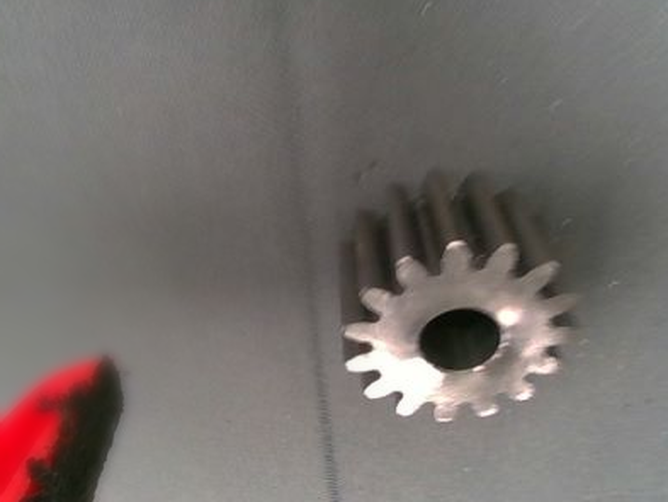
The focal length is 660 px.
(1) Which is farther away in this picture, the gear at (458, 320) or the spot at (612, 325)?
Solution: spot at (612, 325)
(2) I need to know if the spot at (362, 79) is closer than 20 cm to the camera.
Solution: yes
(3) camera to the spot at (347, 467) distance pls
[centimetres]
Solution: 17
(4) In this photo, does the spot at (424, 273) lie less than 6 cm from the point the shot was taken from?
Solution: no
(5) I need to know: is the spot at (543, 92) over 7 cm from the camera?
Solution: yes
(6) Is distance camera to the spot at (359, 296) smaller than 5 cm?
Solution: no
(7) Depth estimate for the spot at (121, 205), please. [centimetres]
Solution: 13
